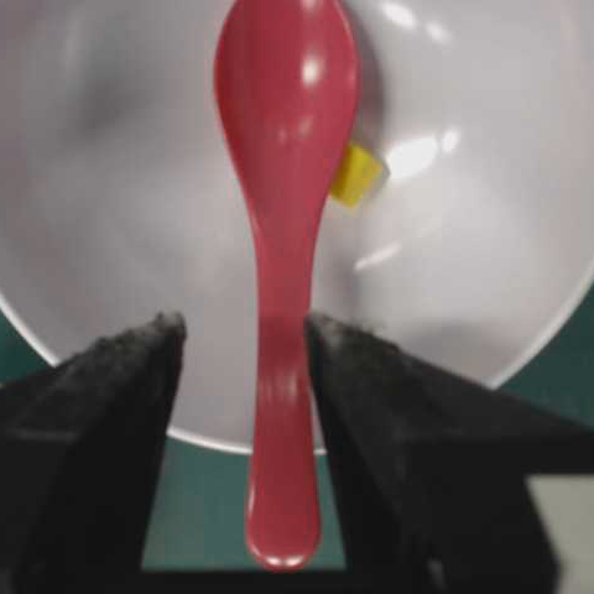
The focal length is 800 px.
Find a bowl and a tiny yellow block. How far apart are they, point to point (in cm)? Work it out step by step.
Bowl: at (92, 186), depth ~ 21.3 cm
Tiny yellow block: at (359, 173), depth ~ 21.6 cm
Gap in the image plane ~ 7.1 cm
Depth gap = 21.6 - 21.3 = 0.3 cm
Total distance = sqrt(gap in the image plane**2 + depth gap**2) = sqrt(7.1**2 + 0.3**2) = 7.1 cm
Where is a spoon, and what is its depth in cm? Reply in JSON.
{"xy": [285, 149], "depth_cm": 21.3}
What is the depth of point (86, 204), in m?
0.21
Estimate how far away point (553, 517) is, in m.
0.07
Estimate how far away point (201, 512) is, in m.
0.27
